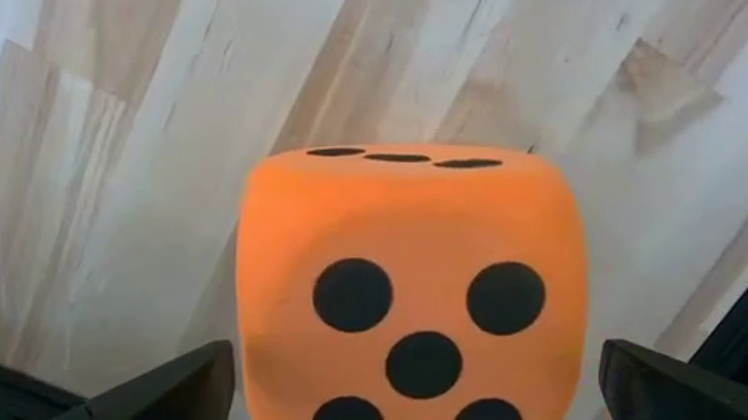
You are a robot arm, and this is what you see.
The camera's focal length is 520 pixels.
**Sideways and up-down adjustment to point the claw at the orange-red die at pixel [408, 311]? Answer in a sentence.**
In the plane perpendicular to the gripper's axis, the tool must move to align with the orange-red die at pixel [408, 311] by 3mm left and 10mm up.

